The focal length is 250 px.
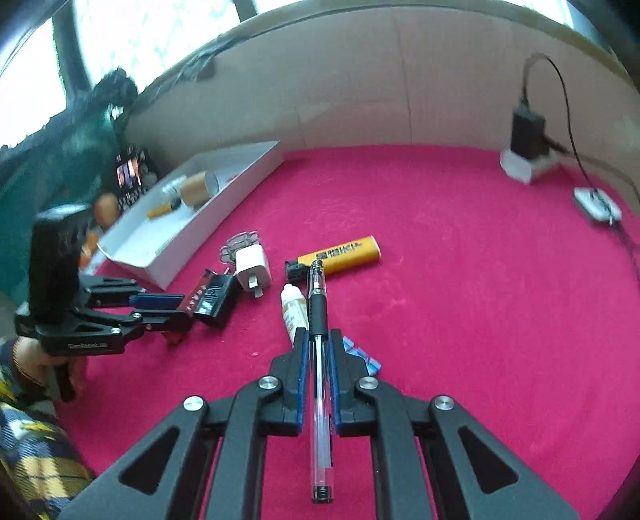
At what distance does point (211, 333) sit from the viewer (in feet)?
0.63

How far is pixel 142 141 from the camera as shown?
0.51m

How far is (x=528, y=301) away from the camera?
0.14 metres

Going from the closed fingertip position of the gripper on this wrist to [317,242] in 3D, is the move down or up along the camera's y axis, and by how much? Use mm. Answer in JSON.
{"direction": "up", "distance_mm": 62}

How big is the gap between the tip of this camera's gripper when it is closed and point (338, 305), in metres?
0.06

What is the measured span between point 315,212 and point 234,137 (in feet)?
1.08

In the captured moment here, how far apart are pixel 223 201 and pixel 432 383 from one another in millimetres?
302

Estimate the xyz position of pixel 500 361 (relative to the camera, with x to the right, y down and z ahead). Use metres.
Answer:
(0.118, 0.060, 0.120)

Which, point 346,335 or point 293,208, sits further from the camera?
point 293,208

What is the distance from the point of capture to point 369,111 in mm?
340

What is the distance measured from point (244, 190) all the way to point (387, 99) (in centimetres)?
26.7

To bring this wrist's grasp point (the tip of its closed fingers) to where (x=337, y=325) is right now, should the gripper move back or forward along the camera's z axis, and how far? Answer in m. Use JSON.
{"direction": "forward", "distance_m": 0.043}

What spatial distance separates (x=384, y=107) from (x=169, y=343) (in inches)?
17.11

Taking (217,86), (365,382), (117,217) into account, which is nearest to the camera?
(365,382)

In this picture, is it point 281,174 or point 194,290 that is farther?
point 281,174

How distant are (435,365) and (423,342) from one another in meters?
0.02

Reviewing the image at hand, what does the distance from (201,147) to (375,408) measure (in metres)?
0.61

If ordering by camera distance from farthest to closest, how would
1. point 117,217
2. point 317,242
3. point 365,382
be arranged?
point 117,217, point 317,242, point 365,382

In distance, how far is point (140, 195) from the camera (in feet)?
1.49

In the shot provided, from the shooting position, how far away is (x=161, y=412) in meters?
0.15

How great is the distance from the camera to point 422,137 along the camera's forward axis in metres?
0.34

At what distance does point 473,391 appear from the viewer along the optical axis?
114 mm

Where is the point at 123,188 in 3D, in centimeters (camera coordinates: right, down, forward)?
(-48.9, -20.4, 45.2)

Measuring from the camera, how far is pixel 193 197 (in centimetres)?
33.8

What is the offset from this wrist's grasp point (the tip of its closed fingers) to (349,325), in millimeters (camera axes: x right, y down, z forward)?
(21, 3, 41)

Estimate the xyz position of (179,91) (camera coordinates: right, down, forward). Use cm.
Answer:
(-30.7, -39.5, 37.4)
